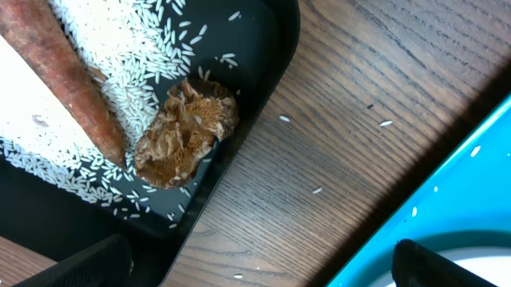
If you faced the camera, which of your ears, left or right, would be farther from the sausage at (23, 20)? left
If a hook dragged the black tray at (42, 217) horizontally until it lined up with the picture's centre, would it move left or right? right
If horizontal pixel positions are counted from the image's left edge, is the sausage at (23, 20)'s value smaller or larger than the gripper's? smaller
